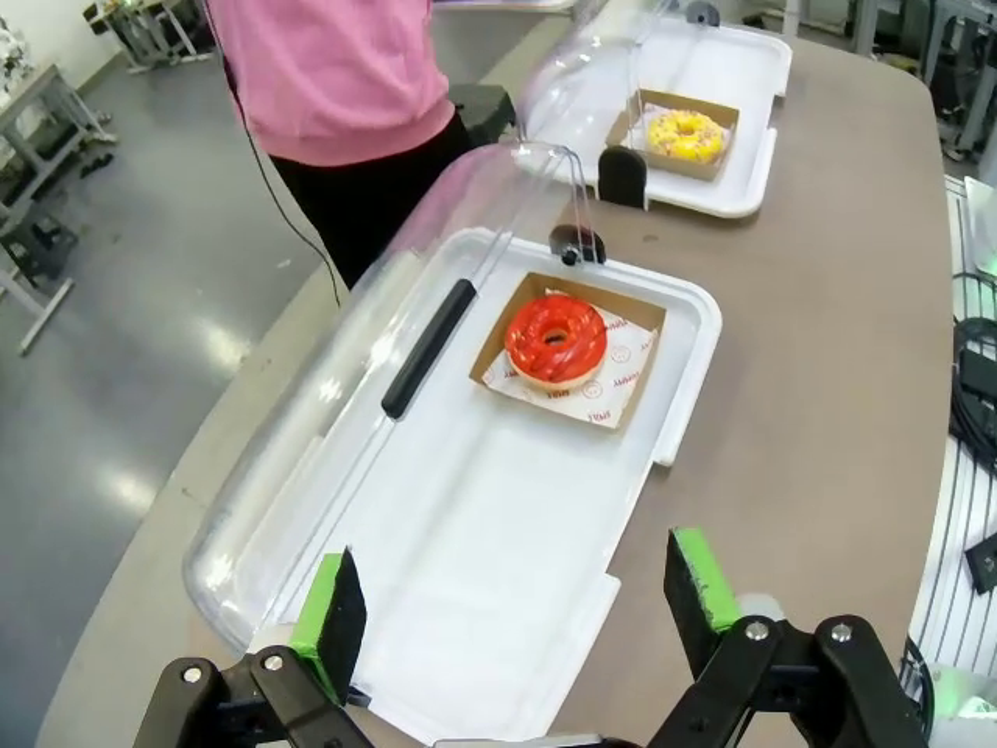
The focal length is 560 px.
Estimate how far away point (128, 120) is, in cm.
329.6
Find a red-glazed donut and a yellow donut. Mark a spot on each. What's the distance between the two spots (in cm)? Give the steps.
Red-glazed donut: at (555, 335), depth: about 52.2 cm
Yellow donut: at (687, 136), depth: about 60.1 cm
Gap across the image: about 30.2 cm
Depth gap = 60.1 - 52.2 = 7.9 cm
Distance = sqrt(gap across the image^2 + depth gap^2) = sqrt(30.2^2 + 7.9^2) = 31.2 cm
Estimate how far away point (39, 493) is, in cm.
176.2
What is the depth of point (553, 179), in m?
0.436
